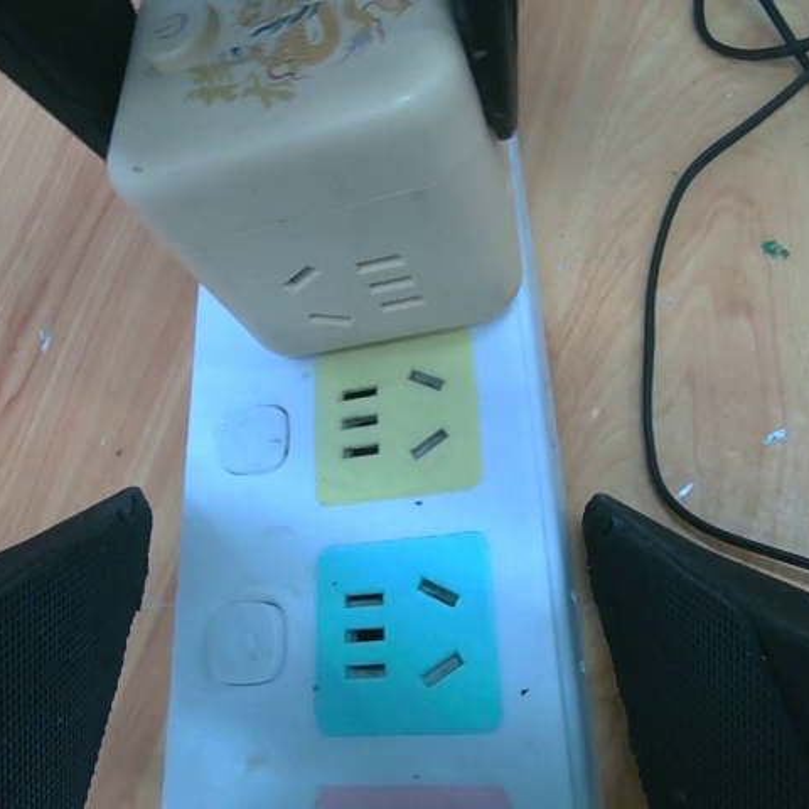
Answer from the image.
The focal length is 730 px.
1. Am I, at my fingertips, closer than 50 mm to the beige cube plug at pixel (309, 167)?
No.
2. Depth of the white power strip at pixel (363, 703) from the viewer in millimeters? A rough figure will do.
125 mm.
